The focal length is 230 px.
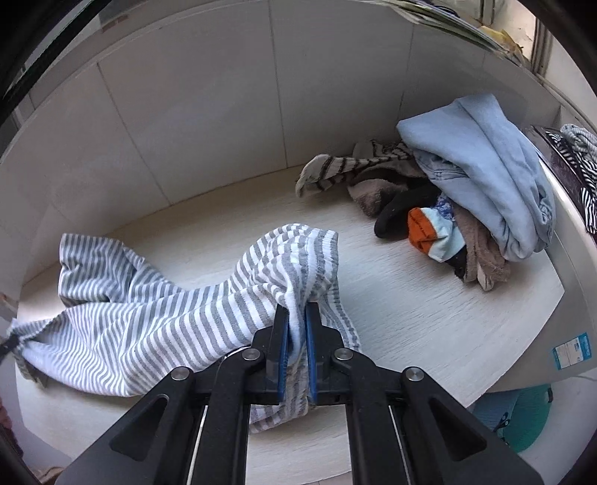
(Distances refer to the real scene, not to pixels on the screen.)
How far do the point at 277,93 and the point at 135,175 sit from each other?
0.706ft

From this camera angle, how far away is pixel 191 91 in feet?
0.625

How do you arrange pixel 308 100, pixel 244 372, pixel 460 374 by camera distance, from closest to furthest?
1. pixel 244 372
2. pixel 460 374
3. pixel 308 100

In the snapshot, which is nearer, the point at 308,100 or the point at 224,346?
the point at 224,346

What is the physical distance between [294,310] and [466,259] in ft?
0.762

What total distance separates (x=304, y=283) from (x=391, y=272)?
0.172 metres

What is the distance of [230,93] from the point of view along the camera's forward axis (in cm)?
21.1

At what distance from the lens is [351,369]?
6.9cm

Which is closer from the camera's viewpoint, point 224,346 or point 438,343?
point 224,346

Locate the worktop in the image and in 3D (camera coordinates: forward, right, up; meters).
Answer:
[428, 318], at (0.225, 0.151, -0.075)

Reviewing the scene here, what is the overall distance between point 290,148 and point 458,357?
358 millimetres

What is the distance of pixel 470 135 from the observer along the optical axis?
0.199m

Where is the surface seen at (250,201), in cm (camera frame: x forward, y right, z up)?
(32.6, -6.9, 7.5)

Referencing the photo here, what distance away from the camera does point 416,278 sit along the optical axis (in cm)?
25.1

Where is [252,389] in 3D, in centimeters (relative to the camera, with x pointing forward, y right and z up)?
(6.4, -1.5, -4.4)

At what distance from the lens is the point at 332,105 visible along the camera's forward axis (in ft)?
0.883

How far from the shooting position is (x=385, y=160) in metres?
0.306

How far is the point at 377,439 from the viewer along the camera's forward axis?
4.0 cm

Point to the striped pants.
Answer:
(156, 318)
